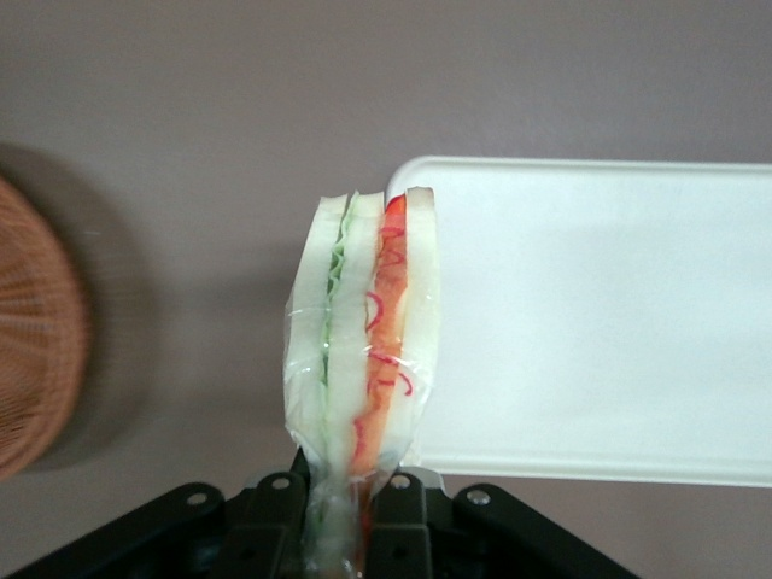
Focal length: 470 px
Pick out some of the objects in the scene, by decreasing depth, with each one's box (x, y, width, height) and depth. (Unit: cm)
brown wicker basket: [0, 179, 88, 300], 38.5 cm
white rectangular tray: [388, 157, 384, 329], 38.2 cm

